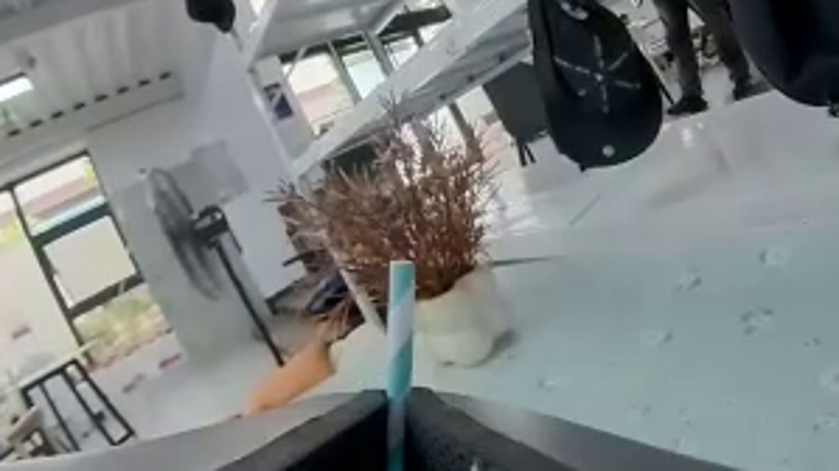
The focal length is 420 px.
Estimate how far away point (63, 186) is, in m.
3.587
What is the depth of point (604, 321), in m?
0.351
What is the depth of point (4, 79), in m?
2.136
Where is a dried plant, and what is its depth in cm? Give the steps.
Position in the image: (416, 208)
Edges: (337, 259), (479, 154)
Apparent size = √((479 − 337)² + (259 − 154)²) = 177 px
Physical size ≈ 16.5 cm
Distance from the camera = focal length × physical size / apparent size = 420 × 16.5 / 177 = 39.2 cm
